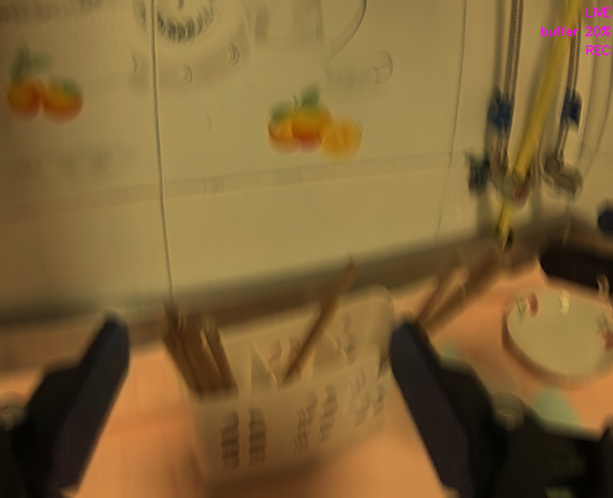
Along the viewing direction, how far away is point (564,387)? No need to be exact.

~18 in

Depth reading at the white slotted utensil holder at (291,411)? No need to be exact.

~12 in

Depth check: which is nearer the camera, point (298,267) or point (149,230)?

Point (149,230)

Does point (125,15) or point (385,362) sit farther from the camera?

Point (385,362)

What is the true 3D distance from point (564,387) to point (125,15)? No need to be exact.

~24 in

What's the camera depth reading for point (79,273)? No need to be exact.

~14 in

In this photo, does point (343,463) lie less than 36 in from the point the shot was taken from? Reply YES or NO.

YES

